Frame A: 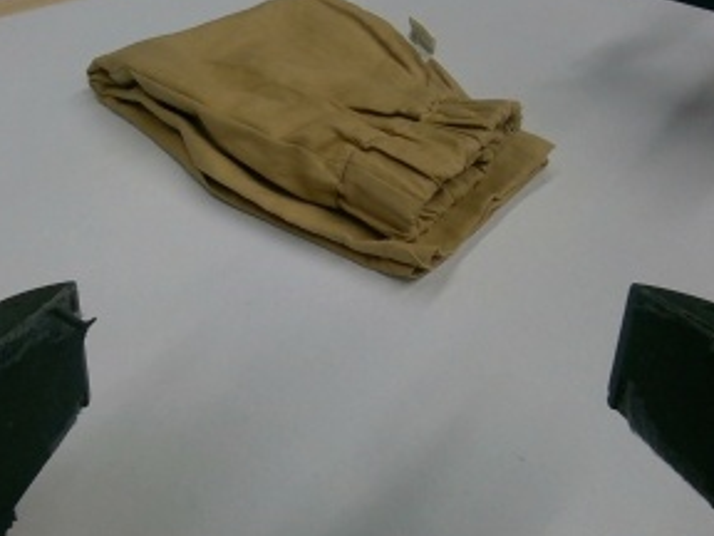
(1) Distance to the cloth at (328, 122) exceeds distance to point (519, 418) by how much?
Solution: About 4 cm.
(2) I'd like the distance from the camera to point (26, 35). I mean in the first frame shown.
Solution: About 34 cm.
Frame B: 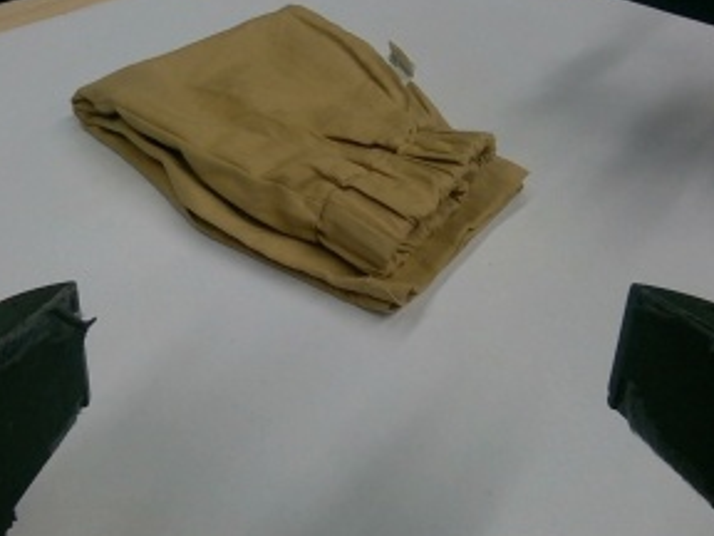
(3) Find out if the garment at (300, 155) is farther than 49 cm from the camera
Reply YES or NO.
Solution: NO.
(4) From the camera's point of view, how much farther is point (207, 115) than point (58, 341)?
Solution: About 22 cm.
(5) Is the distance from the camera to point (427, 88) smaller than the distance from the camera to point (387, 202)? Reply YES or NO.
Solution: NO.
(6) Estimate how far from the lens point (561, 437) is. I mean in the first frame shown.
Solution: About 19 cm.
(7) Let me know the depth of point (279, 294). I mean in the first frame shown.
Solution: About 22 cm.
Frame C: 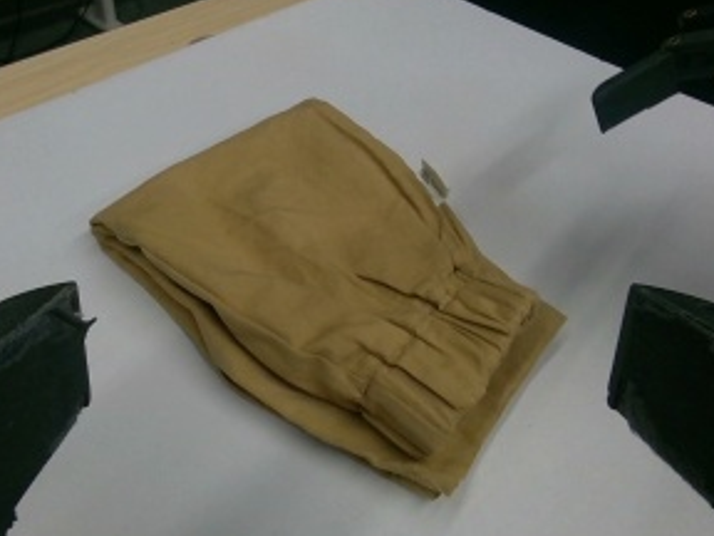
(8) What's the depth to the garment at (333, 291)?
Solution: About 27 cm.
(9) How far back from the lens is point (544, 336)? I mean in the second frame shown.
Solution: About 25 cm.
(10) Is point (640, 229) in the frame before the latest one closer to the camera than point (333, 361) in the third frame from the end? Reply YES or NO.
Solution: NO.
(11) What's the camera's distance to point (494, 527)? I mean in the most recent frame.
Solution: About 23 cm.
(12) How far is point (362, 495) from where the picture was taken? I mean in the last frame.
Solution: About 23 cm.
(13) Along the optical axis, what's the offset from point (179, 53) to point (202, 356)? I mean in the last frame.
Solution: About -17 cm.
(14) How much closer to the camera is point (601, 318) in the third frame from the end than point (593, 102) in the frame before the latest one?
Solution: 16 cm.
